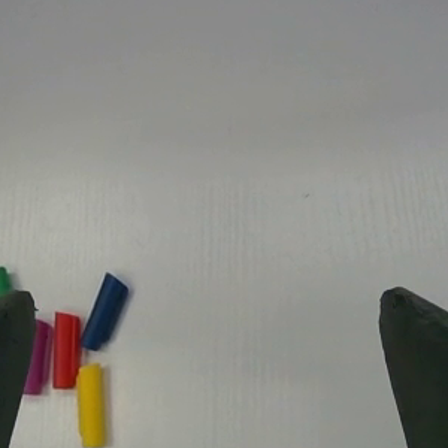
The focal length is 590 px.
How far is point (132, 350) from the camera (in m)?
0.313
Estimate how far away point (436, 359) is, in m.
0.113
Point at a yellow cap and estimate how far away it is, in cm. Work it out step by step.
Position in the image: (91, 426)
Endpoints: (88, 364), (93, 446)
Span in pixels = √((93 − 88)² + (446 − 364)²) = 82 px
Real span ≈ 4.1 cm
Depth = focal length × real span ÷ span in pixels = 590 × 4.1 ÷ 82 = 29.5 cm
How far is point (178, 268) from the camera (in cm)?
32.1
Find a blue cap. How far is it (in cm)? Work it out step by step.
Position in the image: (112, 297)
Endpoints: (91, 349), (118, 279)
Span in pixels = √((118 − 91)² + (349 − 279)²) = 75 px
Real span ≈ 3.9 cm
Depth = focal length × real span ÷ span in pixels = 590 × 3.9 ÷ 75 = 30.7 cm
